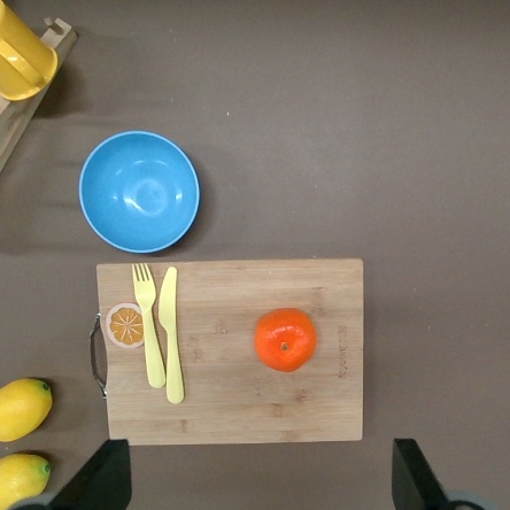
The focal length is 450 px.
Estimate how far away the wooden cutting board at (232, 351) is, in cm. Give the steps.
Physical size ≈ 32.2 cm
Edge pixels: (107, 354), (362, 349)
Size in the image = sqrt((362 - 107)^2 + (354 - 349)^2) = 255 px
Depth = focal length * physical size / size in the image = 450 * 32.2 / 255 = 56.8 cm
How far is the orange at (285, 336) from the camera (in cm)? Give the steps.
Physical size ≈ 7.2 cm
Edge pixels: (285, 308), (285, 371)
Size in the image = 371 - 308 = 63 px
Depth = focal length * physical size / size in the image = 450 * 7.2 / 63 = 51.4 cm
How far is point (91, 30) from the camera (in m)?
0.525
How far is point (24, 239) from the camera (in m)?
0.554
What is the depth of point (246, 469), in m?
0.594
